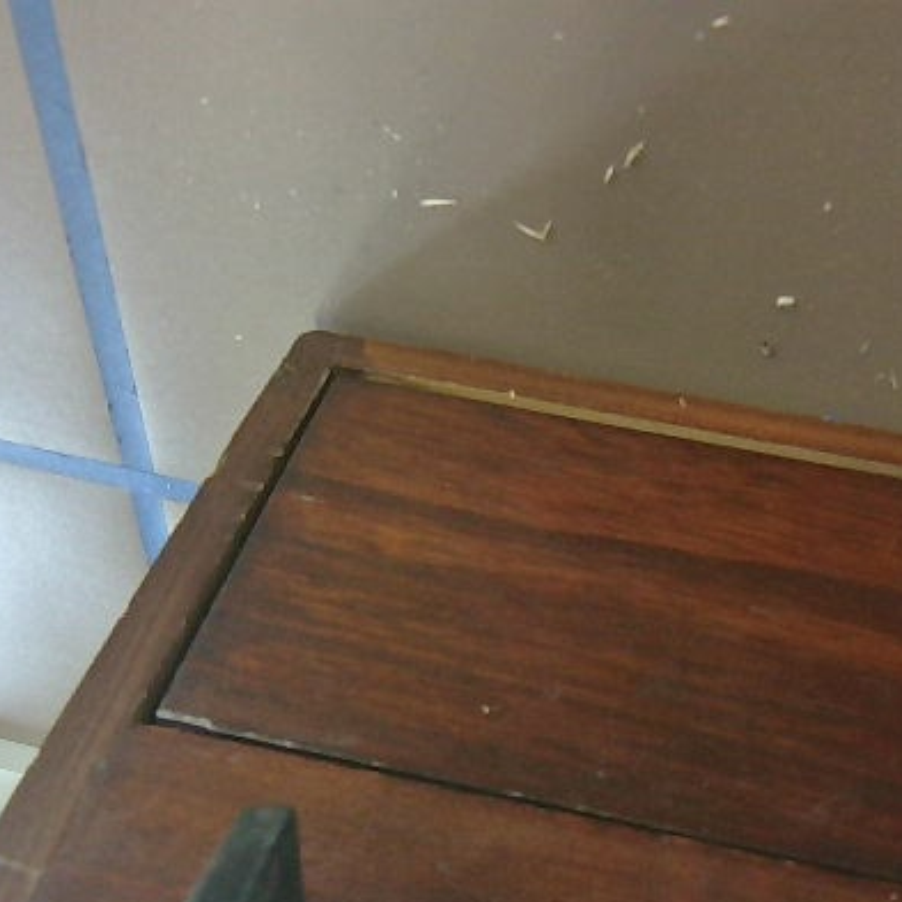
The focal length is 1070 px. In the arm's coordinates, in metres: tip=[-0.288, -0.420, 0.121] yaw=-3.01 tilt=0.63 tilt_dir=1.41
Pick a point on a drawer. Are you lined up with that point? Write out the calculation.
Drawer: at (710, 666)
Spot straight below the gripper: (711, 330)
Error right in the image ≈ 0.010 m
Error up in the image ≈ -0.021 m
Image right, in the arm's axes = (cos(yaw), sin(yaw)) = (cos(-3.01), sin(-3.01)) = (-0.991, -0.131)
Image up, in the arm's axes = (-sin(yaw), cos(yaw)) = (0.131, -0.991)
Move = error right * image right + error up * image up = 0.010 * (-0.991, -0.131) + (-0.021) * (0.131, -0.991) = (-0.013, 0.020) m
Target = tip + move = (-0.288, -0.420) + (-0.013, 0.020) = (-0.301, -0.400) m
Distance to move = sqrt((-0.013)^2 + 0.020^2) = 0.024 m
Lined up (within 0.02 m)? 0.024 >= 0.02, so no
